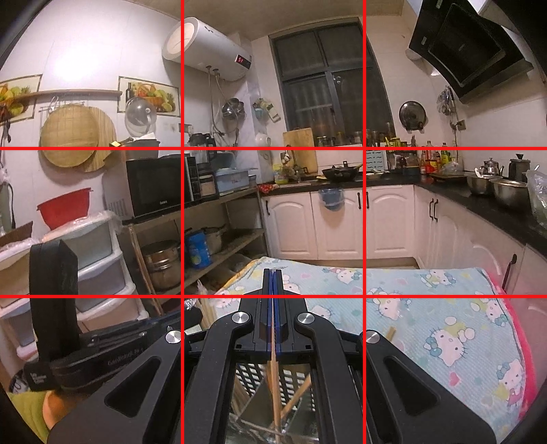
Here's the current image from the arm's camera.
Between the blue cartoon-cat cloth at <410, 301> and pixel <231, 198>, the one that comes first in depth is the blue cartoon-cat cloth at <410, 301>.
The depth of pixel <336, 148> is one hundred ninety-four centimetres.
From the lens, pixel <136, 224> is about seventy-six centimetres away.
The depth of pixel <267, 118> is two hundred eight centimetres.
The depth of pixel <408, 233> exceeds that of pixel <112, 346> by one hundred twenty-eight centimetres.
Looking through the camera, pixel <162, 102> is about one hundred twenty-two centimetres away.
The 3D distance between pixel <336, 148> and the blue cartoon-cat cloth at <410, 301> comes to one hundred eighty-five centimetres.
